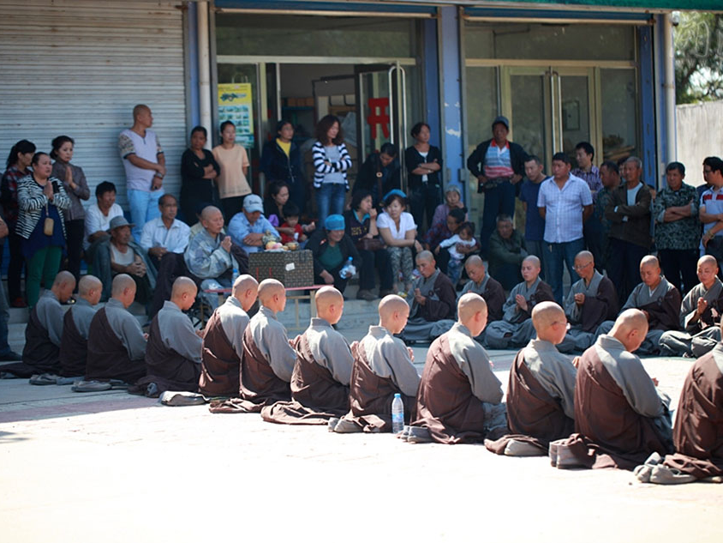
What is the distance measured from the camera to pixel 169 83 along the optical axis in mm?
15822

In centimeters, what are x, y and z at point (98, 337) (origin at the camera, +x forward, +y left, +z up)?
(1160, 258, -65)

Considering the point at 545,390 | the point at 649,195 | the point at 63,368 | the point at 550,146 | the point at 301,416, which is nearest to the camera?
the point at 545,390

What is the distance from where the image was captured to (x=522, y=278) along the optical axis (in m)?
16.2

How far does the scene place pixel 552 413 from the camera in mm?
7751

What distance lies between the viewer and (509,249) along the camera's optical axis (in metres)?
16.1

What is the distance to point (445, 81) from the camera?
17.6m

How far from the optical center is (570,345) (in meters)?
13.3

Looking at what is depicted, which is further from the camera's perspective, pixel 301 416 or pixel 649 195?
pixel 649 195

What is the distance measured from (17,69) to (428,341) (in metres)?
6.27

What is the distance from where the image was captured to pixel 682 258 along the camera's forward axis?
1444 cm

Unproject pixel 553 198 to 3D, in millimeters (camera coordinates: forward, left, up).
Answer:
(15400, -2524, 956)

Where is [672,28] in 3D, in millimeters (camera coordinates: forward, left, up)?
(19360, -5131, 4006)

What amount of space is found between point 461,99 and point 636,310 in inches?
422

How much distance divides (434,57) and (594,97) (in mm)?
3228

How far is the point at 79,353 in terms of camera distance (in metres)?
12.1

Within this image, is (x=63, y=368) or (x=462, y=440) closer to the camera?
(x=462, y=440)

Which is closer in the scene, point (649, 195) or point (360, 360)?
point (360, 360)

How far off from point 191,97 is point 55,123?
1847 millimetres

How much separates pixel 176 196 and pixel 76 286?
2.06 meters

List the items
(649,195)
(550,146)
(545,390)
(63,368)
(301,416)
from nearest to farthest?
(545,390), (301,416), (63,368), (649,195), (550,146)

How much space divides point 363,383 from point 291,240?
6.97m

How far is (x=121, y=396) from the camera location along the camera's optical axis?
1108 cm
